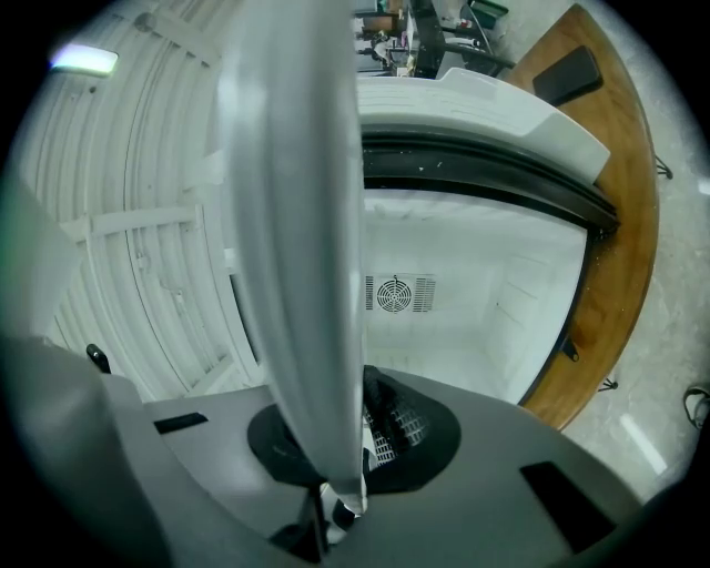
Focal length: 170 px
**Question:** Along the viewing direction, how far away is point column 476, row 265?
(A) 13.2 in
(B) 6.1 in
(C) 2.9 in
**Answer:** A

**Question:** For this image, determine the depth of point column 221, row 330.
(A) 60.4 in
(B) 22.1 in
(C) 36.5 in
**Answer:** A

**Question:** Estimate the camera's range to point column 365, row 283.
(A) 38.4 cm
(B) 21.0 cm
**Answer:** A

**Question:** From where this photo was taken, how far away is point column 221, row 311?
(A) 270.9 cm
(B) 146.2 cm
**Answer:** B

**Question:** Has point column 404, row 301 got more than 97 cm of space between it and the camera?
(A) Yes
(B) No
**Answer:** B

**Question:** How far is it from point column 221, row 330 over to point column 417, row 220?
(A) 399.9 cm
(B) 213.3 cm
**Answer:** B

